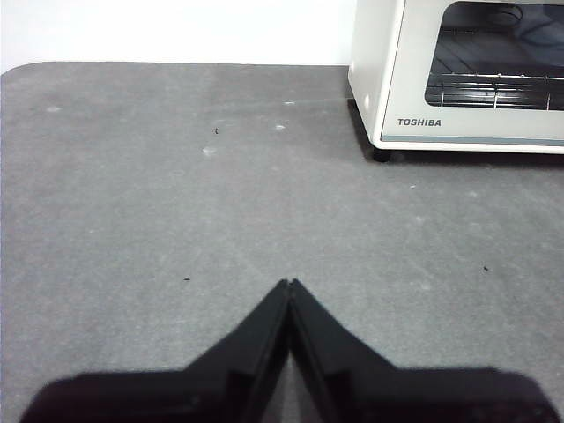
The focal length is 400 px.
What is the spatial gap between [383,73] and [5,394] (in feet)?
1.141

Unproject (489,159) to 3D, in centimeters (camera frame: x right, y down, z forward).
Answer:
(21.4, -5.6, 42.8)

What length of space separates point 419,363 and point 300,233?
0.131 meters

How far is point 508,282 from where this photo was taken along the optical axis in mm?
283

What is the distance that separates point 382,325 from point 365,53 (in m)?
0.303

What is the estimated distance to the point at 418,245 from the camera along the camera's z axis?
0.313 meters

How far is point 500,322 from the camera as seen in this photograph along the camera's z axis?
25.4cm

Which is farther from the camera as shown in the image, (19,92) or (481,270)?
(19,92)

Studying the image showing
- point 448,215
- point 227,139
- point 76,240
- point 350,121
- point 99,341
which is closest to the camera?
point 99,341

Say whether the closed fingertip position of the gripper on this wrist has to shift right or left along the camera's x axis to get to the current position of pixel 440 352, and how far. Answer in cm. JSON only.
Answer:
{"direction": "right", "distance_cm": 8.8}

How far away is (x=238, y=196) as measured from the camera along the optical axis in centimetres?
36.0

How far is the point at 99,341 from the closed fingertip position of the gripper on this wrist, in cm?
16.4

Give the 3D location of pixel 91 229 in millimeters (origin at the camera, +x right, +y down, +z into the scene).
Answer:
(-155, 14, 316)

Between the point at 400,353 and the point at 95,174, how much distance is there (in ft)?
1.023

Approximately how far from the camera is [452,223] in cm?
33.8

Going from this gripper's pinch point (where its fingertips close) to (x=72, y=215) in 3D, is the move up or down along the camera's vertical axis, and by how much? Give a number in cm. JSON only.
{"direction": "up", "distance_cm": 2.7}

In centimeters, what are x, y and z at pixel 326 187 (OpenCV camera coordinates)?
(3.6, -2.4, 37.7)

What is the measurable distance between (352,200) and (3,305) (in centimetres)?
27.1

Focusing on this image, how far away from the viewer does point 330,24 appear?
0.643 meters

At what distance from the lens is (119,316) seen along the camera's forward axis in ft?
0.819

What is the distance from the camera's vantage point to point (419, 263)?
296 millimetres

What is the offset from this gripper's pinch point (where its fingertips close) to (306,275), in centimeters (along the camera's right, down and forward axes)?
(1.1, 1.5, 16.0)

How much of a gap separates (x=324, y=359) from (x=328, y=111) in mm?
474

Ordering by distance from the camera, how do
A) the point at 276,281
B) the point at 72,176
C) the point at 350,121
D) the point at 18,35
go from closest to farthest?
the point at 276,281 → the point at 72,176 → the point at 350,121 → the point at 18,35

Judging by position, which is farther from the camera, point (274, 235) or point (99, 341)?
point (274, 235)

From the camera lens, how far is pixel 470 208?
1.166ft

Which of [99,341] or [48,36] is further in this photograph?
[48,36]
